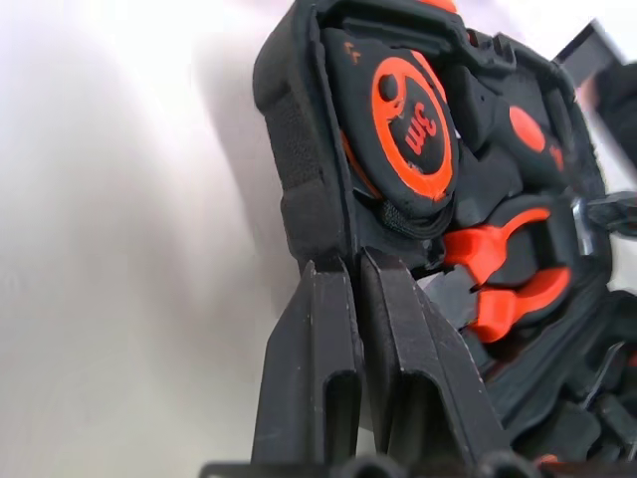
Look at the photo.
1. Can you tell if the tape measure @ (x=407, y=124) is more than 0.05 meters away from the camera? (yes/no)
yes
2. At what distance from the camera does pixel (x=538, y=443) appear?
around 0.143 meters
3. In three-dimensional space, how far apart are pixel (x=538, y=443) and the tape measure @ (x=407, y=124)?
around 0.126 meters
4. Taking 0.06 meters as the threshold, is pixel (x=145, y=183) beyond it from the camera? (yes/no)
yes
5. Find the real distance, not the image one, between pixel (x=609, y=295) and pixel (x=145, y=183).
around 0.212 meters
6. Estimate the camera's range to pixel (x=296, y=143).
around 0.104 meters
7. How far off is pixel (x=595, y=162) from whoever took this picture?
around 0.230 meters
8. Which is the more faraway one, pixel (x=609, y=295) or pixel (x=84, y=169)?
pixel (x=609, y=295)
